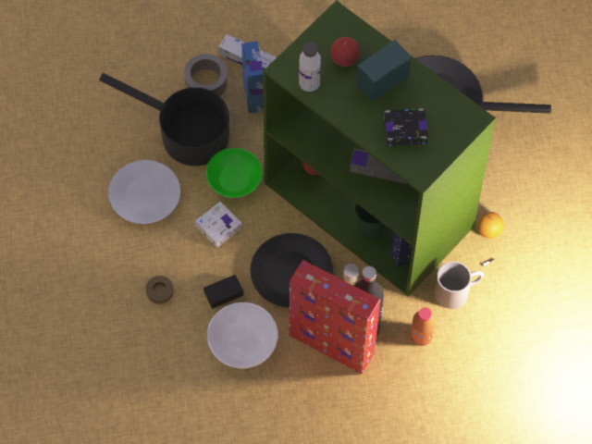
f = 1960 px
Distance of the bottle at pixel (x=423, y=326) from the lens, in metres? Just the number.
=> 4.48
What distance separates the bowl at pixel (x=234, y=172) from the camera, in metres? Just the number.
=> 4.77
Depth to the mug at pixel (x=454, y=284), please. Measure in metres. Just the number.
=> 4.64
the camera and the plate at pixel (x=283, y=264) less than 2 metres apart? (yes/no)
=> no
Give the depth of pixel (x=289, y=87) relative to the camera. Measure in metres. Just the number.
=> 4.27
How much distance lies between the mug at pixel (x=454, y=284) and the plate at pixel (x=283, y=264), point to point, in metres? Just the number.
=> 0.41
Along the viewing direction, how far away is pixel (x=260, y=69), in metres? Just the number.
=> 4.70
